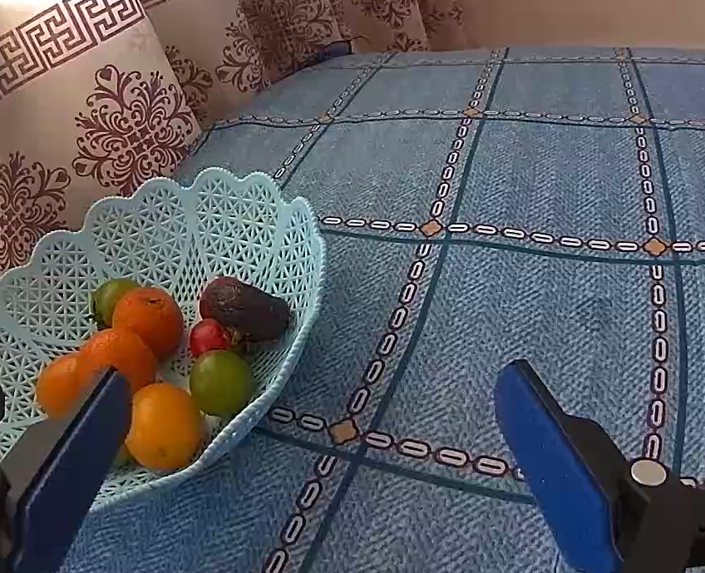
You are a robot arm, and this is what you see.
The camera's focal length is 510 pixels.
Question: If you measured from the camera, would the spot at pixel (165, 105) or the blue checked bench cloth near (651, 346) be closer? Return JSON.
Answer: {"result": "blue checked bench cloth near (651, 346)"}

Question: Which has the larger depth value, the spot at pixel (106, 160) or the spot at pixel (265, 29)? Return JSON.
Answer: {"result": "spot at pixel (265, 29)"}

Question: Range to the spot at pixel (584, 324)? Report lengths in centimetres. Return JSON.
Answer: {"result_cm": 22}

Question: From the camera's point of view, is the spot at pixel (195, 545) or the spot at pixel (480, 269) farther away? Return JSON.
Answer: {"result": "spot at pixel (480, 269)"}

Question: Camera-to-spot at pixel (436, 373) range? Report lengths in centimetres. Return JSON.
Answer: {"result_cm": 22}

